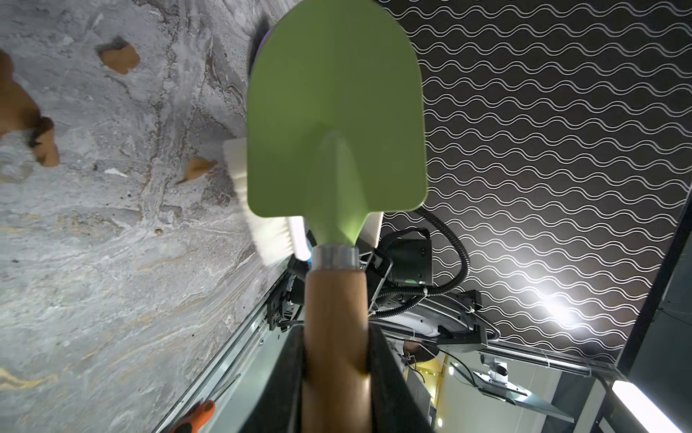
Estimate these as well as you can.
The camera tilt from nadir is 81 deg.
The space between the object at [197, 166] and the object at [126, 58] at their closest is 8.6 centimeters.
